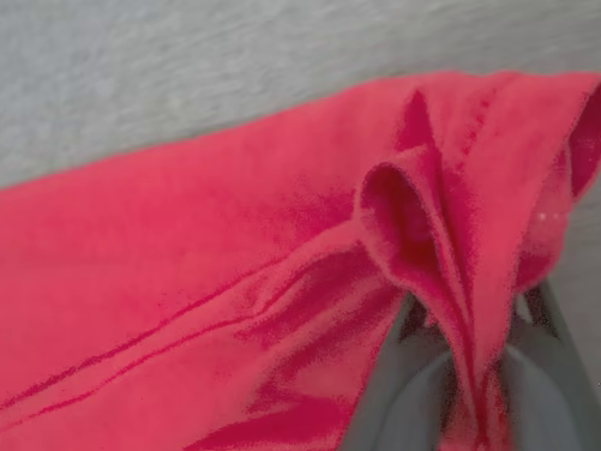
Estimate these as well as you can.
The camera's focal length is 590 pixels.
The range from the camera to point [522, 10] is 12.7 centimeters.
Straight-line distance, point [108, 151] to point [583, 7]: 12.8 centimeters.
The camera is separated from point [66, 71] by 18.3 centimeters.
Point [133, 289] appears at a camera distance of 16.5 centimeters.
